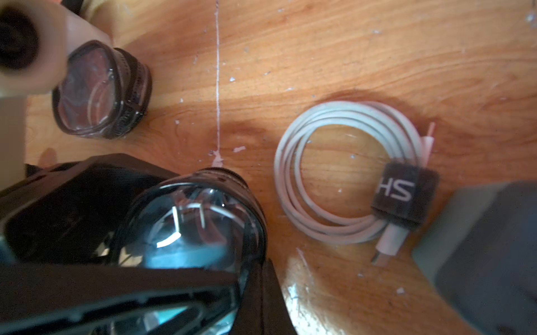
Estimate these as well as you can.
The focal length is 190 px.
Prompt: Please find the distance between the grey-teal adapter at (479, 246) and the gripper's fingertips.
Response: 7.9 centimetres

